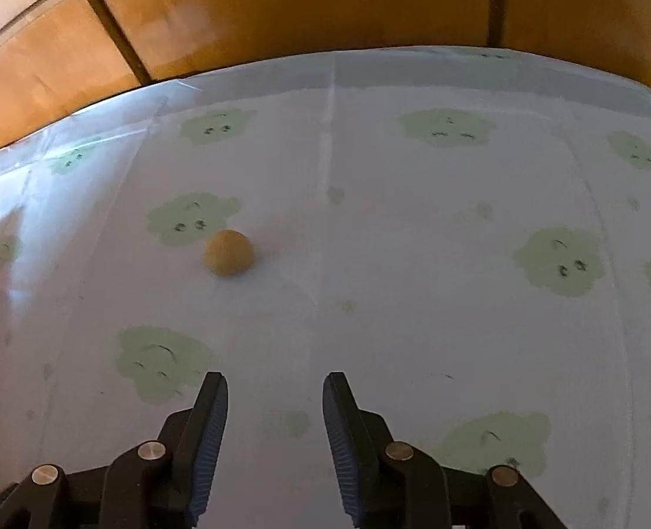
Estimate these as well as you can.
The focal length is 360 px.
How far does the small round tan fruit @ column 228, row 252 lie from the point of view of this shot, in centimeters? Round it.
roughly 19 centimeters
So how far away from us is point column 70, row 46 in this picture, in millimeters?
roughly 277 millimeters
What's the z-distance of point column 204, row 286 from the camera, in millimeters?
roughly 198 millimeters
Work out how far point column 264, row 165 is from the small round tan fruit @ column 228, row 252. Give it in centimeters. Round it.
roughly 8 centimeters
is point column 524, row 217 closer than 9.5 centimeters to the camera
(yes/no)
no
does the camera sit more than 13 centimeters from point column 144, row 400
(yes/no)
yes
